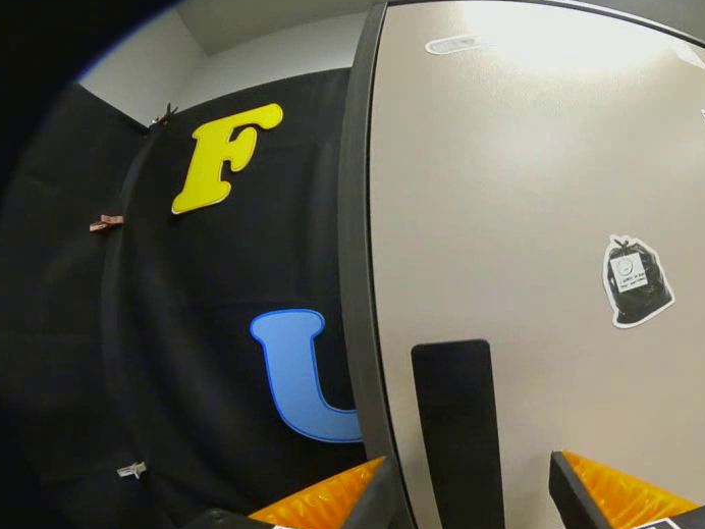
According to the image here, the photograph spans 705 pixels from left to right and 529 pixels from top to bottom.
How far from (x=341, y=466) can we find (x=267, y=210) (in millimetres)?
588

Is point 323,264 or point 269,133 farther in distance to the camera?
point 269,133

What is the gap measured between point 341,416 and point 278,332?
0.691ft

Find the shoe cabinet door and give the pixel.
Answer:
(586, 193)

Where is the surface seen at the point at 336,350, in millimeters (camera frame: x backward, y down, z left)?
(-586, 172, 34)

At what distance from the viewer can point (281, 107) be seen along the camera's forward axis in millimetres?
723

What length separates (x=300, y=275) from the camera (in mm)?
631

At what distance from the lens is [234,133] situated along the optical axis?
730 millimetres

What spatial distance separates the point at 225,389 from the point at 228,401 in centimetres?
2.6

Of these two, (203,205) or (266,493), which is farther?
(203,205)

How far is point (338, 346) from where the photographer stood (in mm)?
587

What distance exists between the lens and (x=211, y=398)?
2.013 feet

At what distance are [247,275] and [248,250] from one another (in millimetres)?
57

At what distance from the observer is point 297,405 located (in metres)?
0.577

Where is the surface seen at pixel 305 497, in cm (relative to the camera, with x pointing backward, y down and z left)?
(-10.0, 9.9, 2.9)

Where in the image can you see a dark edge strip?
(353, 242)

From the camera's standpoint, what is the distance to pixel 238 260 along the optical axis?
0.663 m

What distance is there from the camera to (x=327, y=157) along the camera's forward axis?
673 millimetres

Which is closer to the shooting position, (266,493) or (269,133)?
(266,493)
